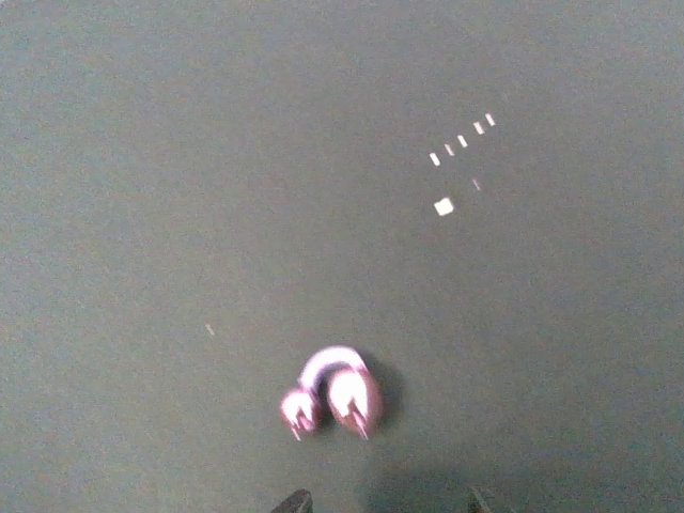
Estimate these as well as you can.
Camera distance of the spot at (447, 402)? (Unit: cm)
13.3

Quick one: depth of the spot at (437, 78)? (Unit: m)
0.185

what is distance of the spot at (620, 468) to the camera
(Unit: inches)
4.6

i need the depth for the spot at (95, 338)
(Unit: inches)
6.6

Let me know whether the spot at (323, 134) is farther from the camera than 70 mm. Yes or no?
Yes

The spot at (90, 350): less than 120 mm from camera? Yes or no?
No

